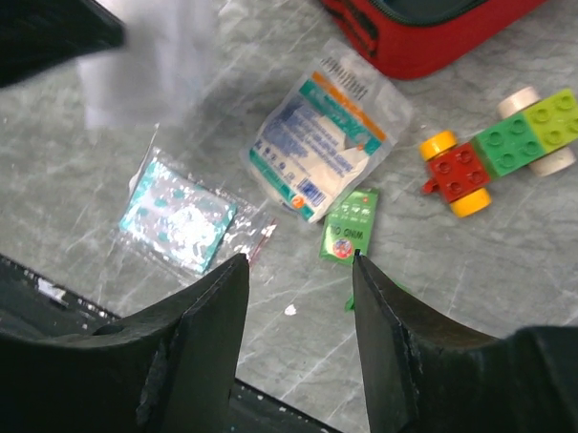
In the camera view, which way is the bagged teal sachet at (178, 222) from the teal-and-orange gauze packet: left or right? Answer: Left.
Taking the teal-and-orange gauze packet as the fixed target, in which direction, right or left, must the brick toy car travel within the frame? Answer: Left.
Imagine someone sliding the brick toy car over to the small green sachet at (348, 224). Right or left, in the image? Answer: Left.
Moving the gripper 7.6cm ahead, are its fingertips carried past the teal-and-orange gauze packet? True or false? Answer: False.
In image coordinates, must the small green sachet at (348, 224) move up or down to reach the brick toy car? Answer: Up.
